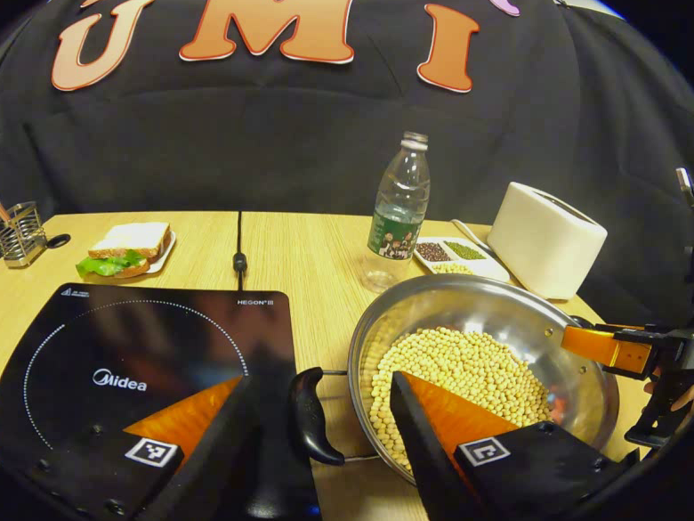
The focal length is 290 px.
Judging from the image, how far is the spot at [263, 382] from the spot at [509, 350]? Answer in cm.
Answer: 24.2 centimetres
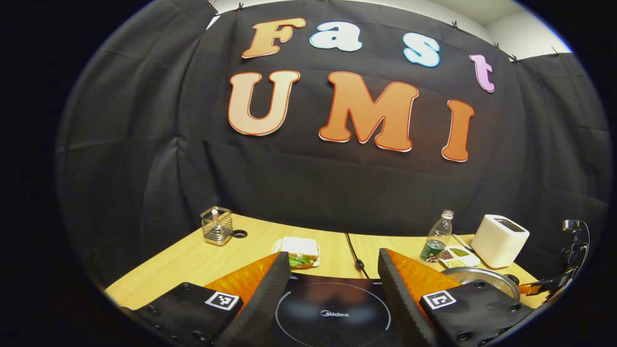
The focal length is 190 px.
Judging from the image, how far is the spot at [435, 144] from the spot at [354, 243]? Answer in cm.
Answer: 52.6 centimetres
